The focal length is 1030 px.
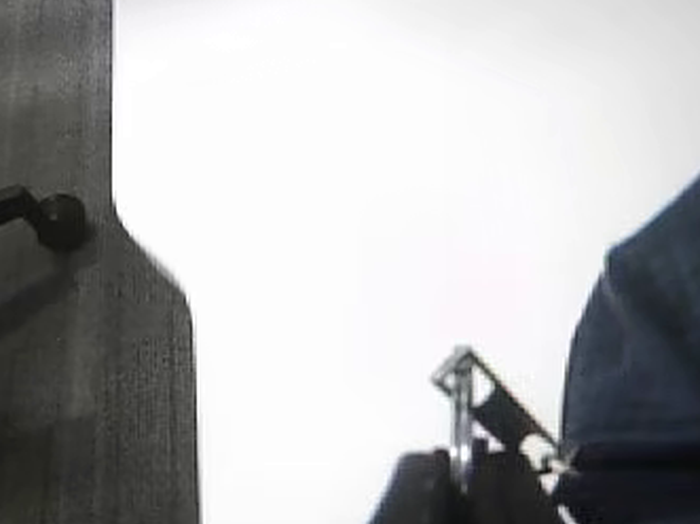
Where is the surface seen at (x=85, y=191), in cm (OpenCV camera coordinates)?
(-38.0, -10.2, 157.4)

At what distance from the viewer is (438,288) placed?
0.300 meters

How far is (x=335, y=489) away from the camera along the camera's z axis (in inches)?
10.67

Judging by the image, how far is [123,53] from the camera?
1.336 feet

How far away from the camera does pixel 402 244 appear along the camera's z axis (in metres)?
0.314

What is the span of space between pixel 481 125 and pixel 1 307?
1.252 meters

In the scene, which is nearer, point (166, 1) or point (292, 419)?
point (292, 419)

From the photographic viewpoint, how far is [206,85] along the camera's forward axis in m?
0.383

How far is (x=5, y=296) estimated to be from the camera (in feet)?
4.872

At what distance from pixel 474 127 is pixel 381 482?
0.125 metres

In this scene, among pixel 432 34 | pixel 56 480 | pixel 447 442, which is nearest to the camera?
pixel 447 442

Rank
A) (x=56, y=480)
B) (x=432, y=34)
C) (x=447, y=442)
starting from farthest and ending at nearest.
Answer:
(x=56, y=480)
(x=432, y=34)
(x=447, y=442)

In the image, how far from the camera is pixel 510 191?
31.4 cm

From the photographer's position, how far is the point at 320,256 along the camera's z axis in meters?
0.320

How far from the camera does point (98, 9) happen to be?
1.852m

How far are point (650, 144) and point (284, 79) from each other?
5.27 inches

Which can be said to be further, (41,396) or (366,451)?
(41,396)

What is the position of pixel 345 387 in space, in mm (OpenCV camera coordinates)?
(-1, 35, 289)

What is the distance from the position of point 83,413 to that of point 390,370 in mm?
1101

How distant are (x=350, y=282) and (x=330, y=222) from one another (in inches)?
0.99

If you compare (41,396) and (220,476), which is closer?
(220,476)

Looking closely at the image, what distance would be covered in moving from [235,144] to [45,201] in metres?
1.195

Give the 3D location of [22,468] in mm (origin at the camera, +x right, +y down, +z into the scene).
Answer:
(-389, 248, 1298)
